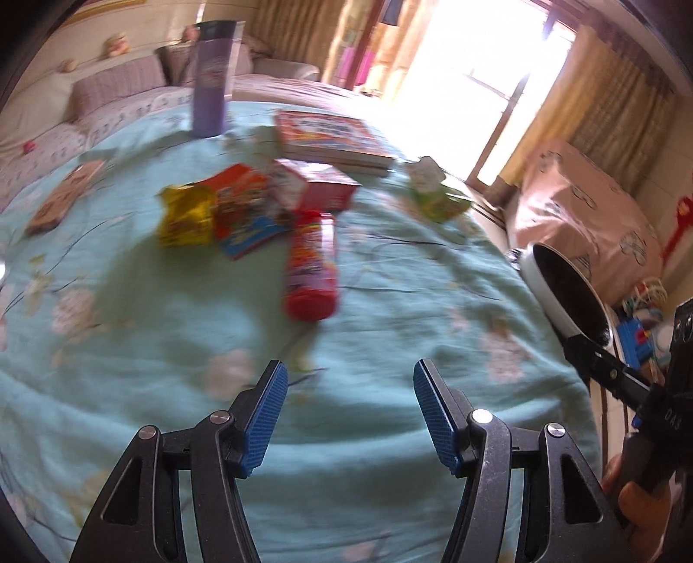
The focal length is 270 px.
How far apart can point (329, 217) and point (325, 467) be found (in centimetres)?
19.5

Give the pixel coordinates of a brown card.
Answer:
[64,196]

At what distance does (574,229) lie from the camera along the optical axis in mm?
877

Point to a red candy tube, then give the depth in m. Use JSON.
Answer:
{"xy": [312, 266], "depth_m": 0.185}

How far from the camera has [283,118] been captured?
0.363 meters

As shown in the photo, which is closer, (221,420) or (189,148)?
(221,420)

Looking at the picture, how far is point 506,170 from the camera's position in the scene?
1615mm

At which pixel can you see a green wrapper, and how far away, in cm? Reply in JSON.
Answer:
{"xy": [435, 196], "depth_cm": 32.9}

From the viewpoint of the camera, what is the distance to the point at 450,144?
2.540m

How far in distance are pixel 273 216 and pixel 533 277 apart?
30.3cm

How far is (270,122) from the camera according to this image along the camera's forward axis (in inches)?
16.33

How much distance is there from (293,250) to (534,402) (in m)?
0.245

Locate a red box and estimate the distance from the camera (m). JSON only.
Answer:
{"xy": [320, 188], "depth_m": 0.235}

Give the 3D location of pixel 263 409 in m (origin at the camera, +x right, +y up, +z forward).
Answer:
(-0.030, -0.039, 0.083)

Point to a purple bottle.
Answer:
[212,72]

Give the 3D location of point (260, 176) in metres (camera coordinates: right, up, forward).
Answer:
(-0.083, 0.111, 0.220)

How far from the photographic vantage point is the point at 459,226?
334mm

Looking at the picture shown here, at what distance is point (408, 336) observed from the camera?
0.203m

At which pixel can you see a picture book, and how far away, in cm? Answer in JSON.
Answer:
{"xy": [330, 141], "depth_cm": 34.7}

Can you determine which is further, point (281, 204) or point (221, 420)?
point (281, 204)

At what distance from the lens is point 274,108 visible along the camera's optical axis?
19.16 inches

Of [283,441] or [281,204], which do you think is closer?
[283,441]

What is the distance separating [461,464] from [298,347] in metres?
0.130
